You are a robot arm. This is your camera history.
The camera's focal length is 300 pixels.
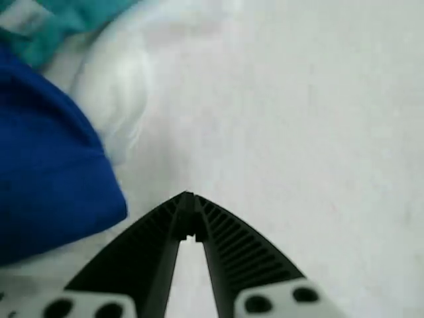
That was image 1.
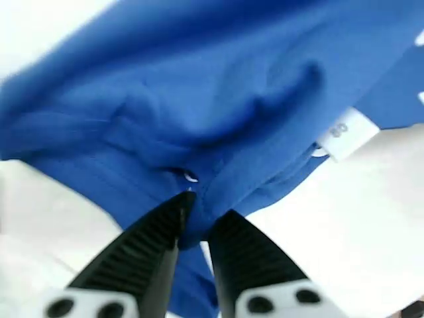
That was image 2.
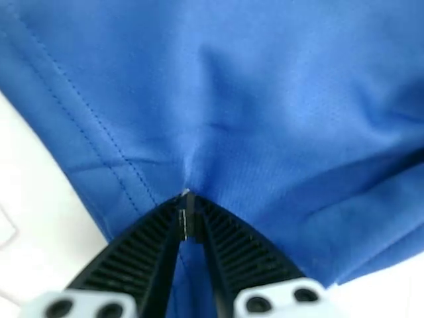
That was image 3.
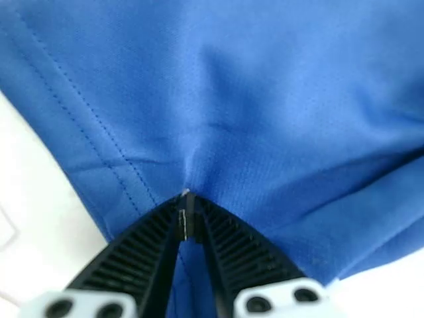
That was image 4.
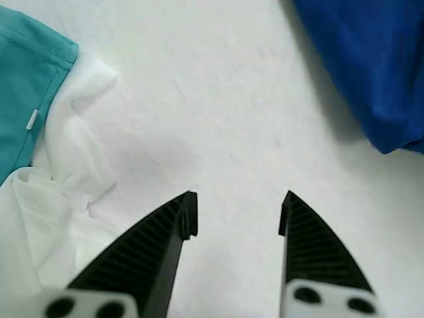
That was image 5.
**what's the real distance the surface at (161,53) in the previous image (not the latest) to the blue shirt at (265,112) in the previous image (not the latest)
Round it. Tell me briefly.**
Roughly 4 cm.

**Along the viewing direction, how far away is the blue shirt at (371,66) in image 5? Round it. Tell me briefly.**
It's about 17 cm away.

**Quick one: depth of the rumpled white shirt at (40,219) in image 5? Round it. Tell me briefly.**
About 20 cm.

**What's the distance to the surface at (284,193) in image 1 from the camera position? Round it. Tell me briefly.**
I'd say 15 cm.

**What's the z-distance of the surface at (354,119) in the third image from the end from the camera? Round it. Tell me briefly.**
Depth: 12 cm.

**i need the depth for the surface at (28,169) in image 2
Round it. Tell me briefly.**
That's 16 cm.

